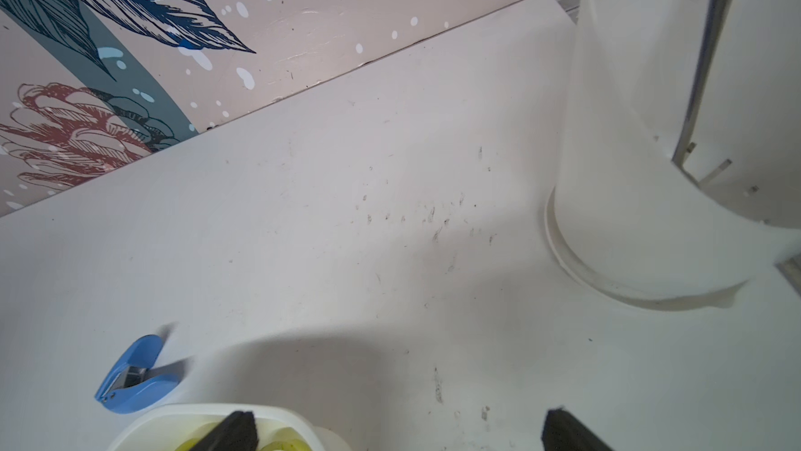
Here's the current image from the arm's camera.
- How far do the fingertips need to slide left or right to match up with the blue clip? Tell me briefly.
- About 218mm left, I think.
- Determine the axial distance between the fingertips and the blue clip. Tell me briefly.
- 109mm.
